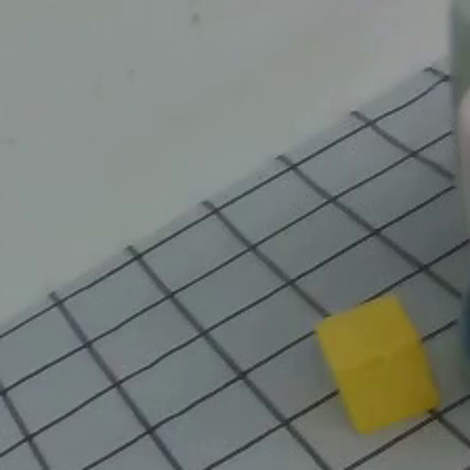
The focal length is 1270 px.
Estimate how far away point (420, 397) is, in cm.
55.8
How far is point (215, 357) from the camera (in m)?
0.653
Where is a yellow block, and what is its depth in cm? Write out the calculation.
Pixel: (374, 351)
Endpoints: (357, 310), (401, 419)
Size in the image = sqrt((401 - 357)**2 + (419 - 310)**2) = 118 px
Physical size ~ 5.1 cm
Depth = focal length * physical size / size in the image = 1270 * 5.1 / 118 = 54.9 cm
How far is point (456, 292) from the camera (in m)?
0.621
